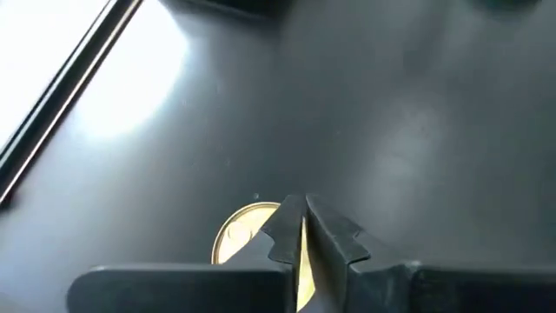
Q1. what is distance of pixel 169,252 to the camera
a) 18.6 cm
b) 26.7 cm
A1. b) 26.7 cm

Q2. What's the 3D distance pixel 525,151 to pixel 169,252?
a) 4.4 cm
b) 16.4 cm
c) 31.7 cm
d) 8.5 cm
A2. c) 31.7 cm

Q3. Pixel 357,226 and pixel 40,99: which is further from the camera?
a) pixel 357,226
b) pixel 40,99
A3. b) pixel 40,99

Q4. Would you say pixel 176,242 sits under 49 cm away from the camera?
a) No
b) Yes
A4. b) Yes

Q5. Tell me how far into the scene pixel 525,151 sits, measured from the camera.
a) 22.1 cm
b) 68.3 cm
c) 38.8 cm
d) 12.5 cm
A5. a) 22.1 cm

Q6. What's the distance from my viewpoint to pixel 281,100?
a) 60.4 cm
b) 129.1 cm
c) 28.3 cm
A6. c) 28.3 cm

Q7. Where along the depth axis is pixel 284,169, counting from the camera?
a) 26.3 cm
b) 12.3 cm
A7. a) 26.3 cm

